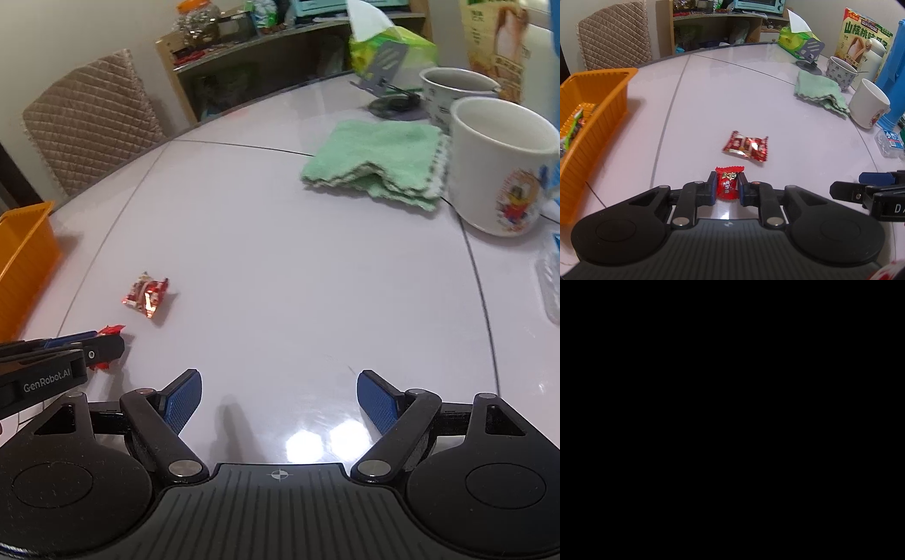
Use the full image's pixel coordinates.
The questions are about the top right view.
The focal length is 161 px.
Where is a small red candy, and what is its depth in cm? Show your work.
Pixel: (727, 183)
Edge pixels: (729, 166), (731, 200)
Span in pixels = sqrt((731 - 729)**2 + (200 - 166)**2) = 34 px
Actual span ~ 3.3 cm
Depth = focal length * actual span / span in pixels = 161 * 3.3 / 34 = 15.6 cm
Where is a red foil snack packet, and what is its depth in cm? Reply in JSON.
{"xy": [746, 147], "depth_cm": 19.5}
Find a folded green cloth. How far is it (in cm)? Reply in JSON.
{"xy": [820, 92], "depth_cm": 27.5}
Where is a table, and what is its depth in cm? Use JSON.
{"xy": [723, 90], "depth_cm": 28.7}
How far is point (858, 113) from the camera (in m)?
0.250
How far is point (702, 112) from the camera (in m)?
0.246
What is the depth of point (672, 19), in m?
0.586
